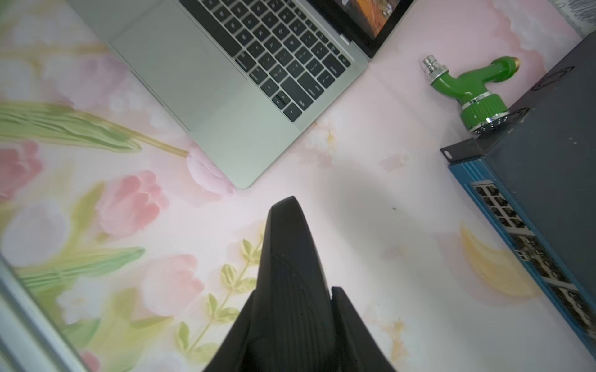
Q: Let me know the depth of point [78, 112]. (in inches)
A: About 9.2 inches.
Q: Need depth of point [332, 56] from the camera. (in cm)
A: About 25.2 centimetres.
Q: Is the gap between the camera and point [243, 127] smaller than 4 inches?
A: No.
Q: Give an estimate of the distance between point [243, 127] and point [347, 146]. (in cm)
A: About 12.5 centimetres.
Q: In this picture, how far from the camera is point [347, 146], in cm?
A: About 25.3 centimetres.
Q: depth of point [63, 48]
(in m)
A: About 0.239 metres.
